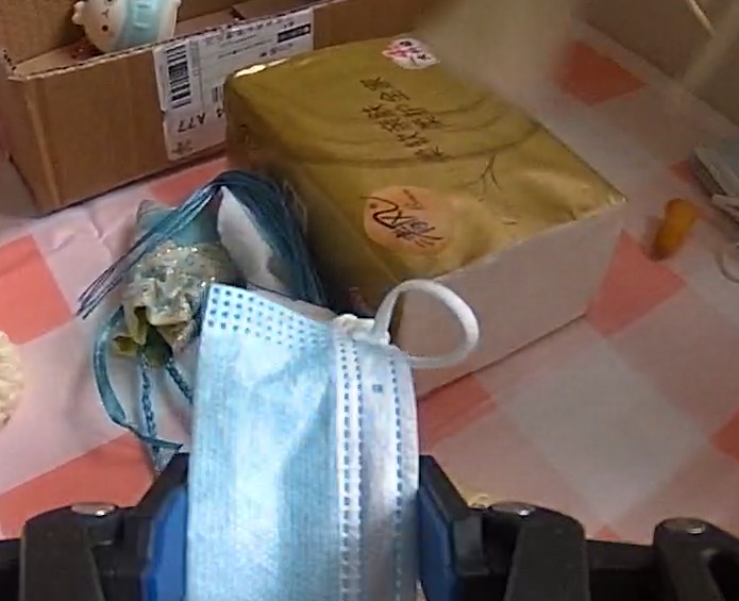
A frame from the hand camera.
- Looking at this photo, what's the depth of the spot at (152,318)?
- 262 millimeters.
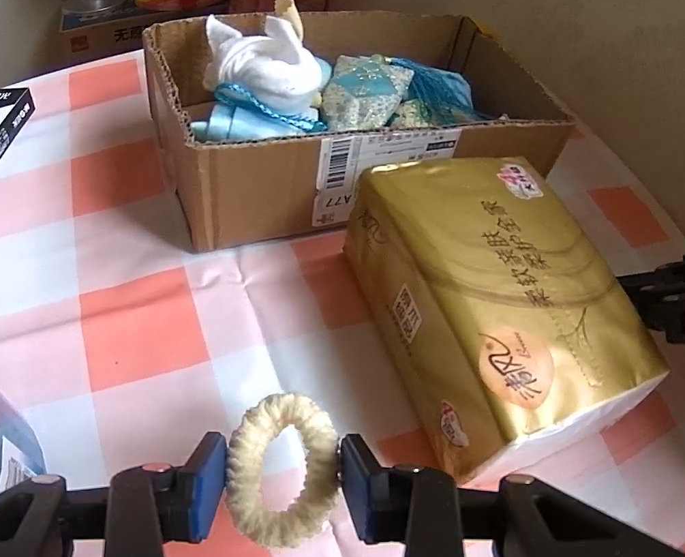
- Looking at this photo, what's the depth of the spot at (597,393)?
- 167 millimeters.
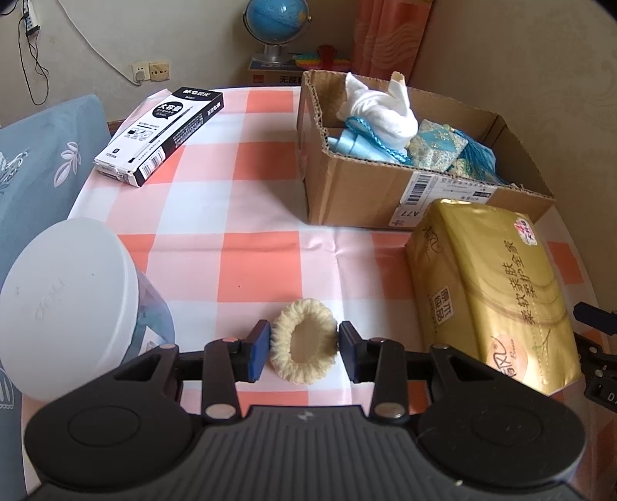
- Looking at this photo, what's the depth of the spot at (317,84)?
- 235 millimeters.
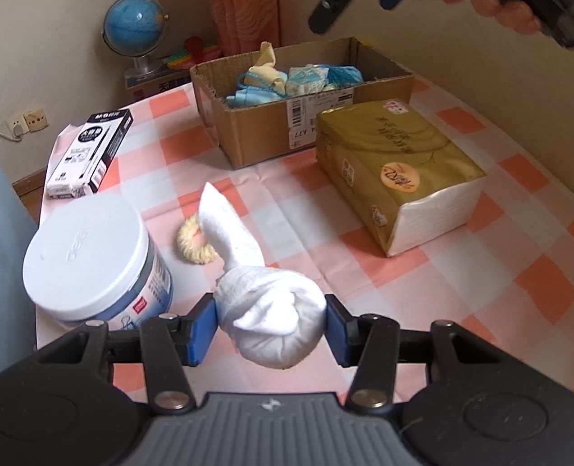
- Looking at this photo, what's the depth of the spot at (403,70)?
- 349 millimeters.
